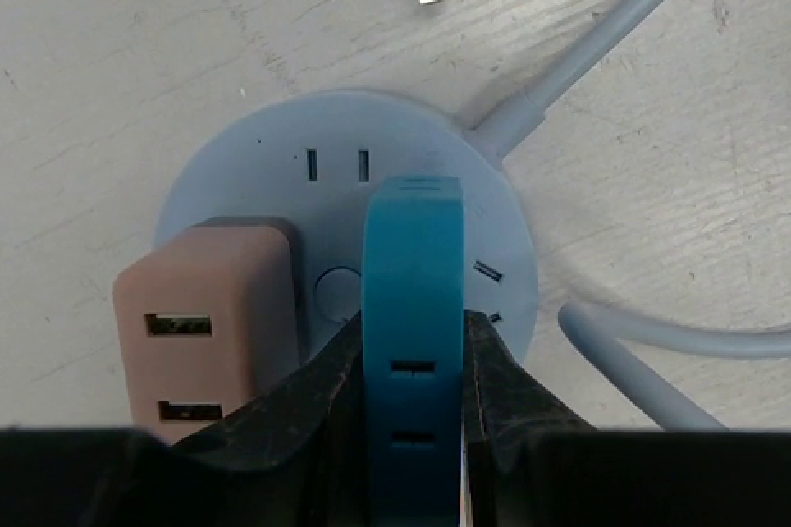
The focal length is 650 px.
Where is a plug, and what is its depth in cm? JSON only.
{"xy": [205, 306], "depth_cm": 12.0}
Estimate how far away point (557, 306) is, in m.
0.194
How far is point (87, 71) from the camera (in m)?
0.181
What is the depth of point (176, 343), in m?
0.120
